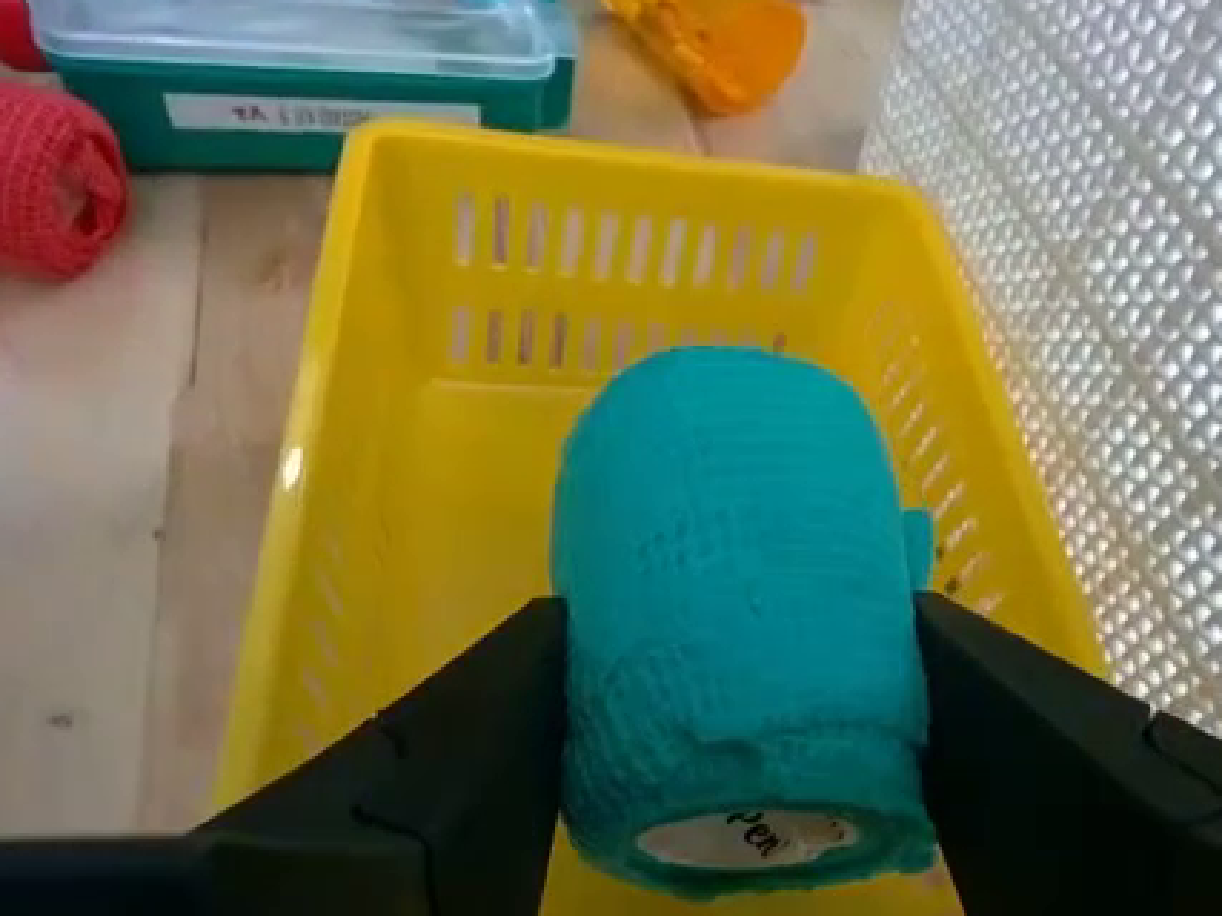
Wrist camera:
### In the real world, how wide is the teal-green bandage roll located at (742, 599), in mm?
about 36 mm

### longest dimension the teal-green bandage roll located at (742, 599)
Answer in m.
about 0.062 m

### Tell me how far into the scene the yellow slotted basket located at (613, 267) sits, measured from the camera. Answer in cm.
about 19.2 cm

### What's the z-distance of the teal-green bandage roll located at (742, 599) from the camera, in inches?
about 3.6 in

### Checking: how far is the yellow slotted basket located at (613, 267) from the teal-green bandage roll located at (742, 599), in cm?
about 11.7 cm

